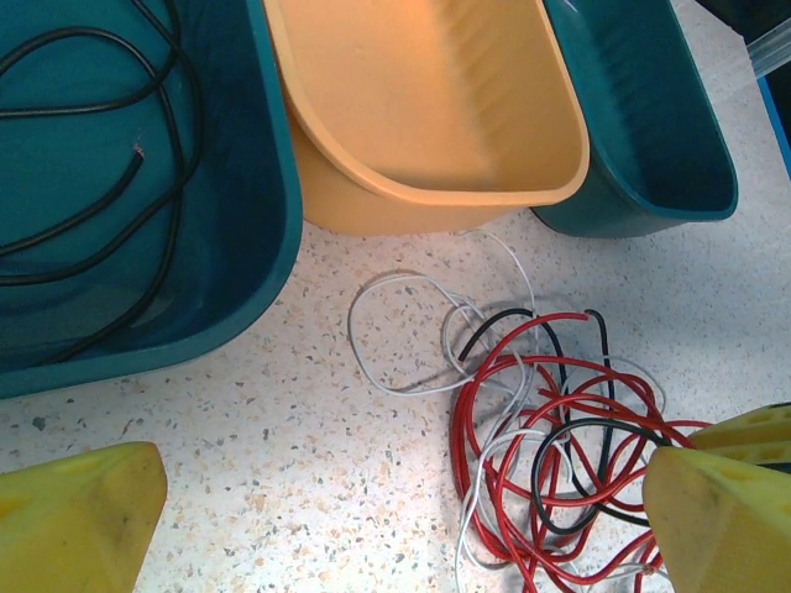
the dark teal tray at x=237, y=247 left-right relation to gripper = left
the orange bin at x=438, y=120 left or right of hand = right
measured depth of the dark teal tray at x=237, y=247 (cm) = 17.0
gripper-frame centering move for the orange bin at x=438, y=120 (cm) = 2.0 right, then 3.6 up
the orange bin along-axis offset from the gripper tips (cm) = 23.2
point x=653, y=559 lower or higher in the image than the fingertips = lower
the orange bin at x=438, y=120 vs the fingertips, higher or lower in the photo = higher
